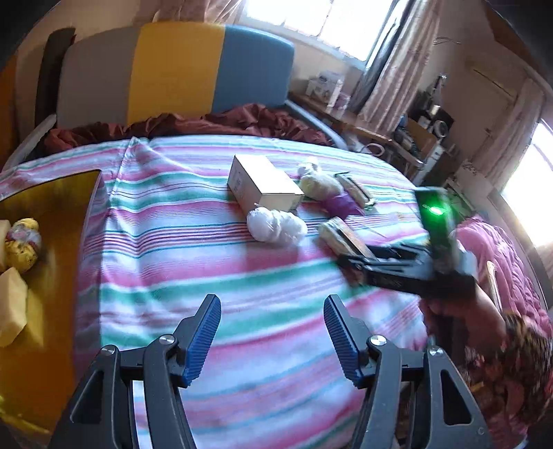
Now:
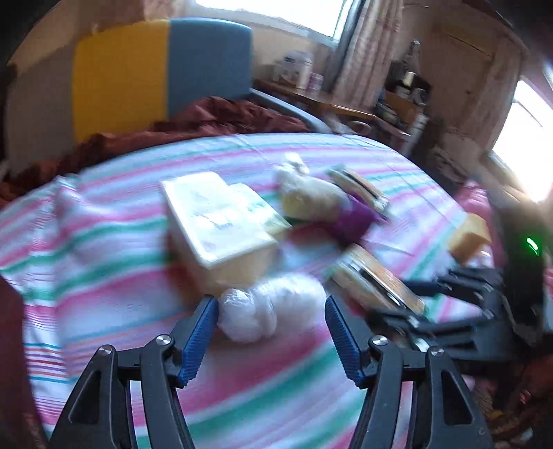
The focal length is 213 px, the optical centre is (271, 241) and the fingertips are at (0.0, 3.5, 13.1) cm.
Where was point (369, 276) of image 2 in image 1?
[342, 234]
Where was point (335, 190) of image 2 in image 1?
[336, 184]
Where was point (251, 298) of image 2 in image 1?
[269, 214]
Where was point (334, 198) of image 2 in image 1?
[334, 188]
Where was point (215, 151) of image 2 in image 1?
[258, 146]
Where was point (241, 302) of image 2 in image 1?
[262, 215]
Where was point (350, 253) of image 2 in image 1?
[332, 219]
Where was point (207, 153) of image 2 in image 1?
[252, 146]
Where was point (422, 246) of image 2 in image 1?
[398, 236]
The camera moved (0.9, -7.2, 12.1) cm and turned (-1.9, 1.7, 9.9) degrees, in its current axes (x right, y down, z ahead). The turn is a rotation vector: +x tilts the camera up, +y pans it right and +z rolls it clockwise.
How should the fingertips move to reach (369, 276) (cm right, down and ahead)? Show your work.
In image 1: (342, 234)
Lens distortion: too large to triangulate
Estimated depth ≈ 16.9 cm
Right of the camera ≈ 8.5 cm
Down from the camera ≈ 3.1 cm
Offset = (right, down, depth) - fingertips = (8.5, 3.1, 16.9) - (0.0, 3.5, 13.1) = (8.5, -0.4, 3.8) cm
Would the fingertips close on that exact spot? no
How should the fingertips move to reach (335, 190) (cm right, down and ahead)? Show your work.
In image 1: (336, 184)
Lens distortion: too large to triangulate
Estimated depth ≈ 22.6 cm
Right of the camera ≈ 7.1 cm
Down from the camera ≈ -5.7 cm
Offset = (right, down, depth) - fingertips = (7.1, -5.7, 22.6) - (0.0, 3.5, 13.1) = (7.1, -9.2, 9.5) cm
Would the fingertips close on that exact spot? no
